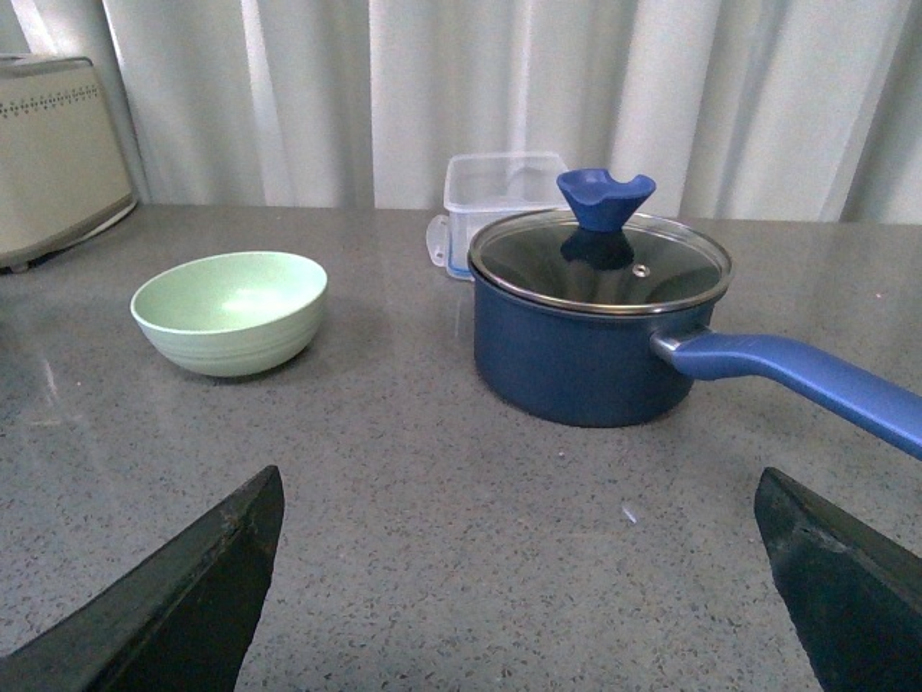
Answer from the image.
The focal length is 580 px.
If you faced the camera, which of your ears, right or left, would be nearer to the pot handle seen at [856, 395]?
Left.

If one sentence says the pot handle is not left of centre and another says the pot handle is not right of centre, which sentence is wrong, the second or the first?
The second.

